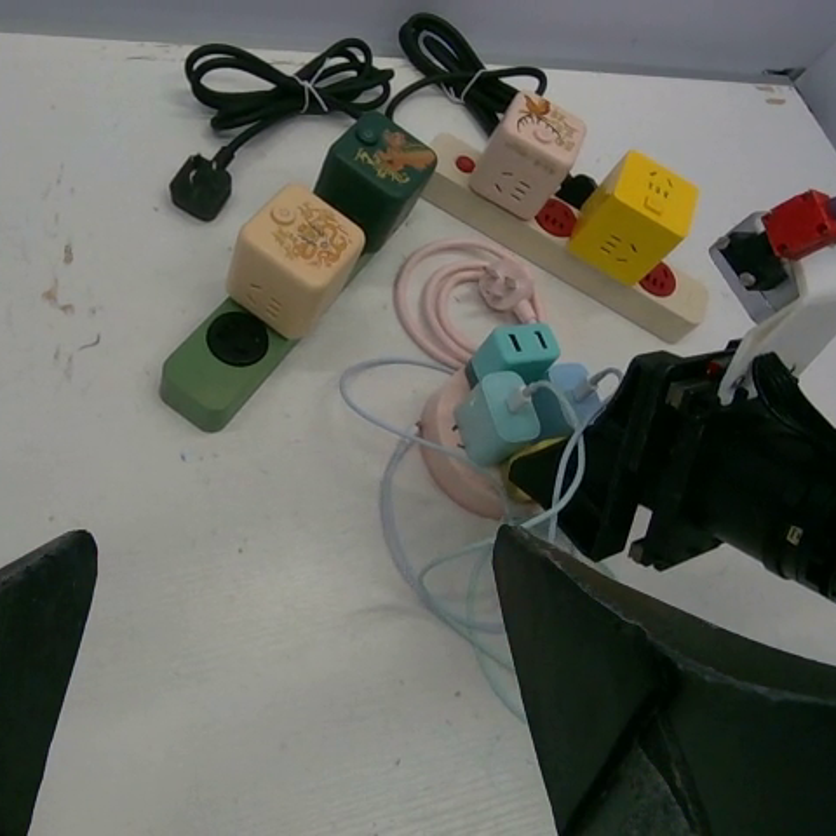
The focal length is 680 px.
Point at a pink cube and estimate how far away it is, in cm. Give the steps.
Location: (537, 147)
Edges: (491, 134), (565, 178)
Span in pixels = sqrt((565 - 491)**2 + (178 - 134)**2) = 86 px
Physical span ~ 5.9 cm
Distance = focal length * physical span / span in pixels = 680 * 5.9 / 86 = 46.7 cm
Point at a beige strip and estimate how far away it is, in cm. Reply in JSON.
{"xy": [680, 305], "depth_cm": 51.5}
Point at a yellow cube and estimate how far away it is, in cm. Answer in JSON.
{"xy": [645, 213], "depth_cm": 45.6}
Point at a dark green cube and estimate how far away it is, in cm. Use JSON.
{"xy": [373, 175], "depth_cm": 40.5}
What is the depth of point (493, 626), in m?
0.396
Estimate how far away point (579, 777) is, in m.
0.101
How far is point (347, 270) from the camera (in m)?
0.388
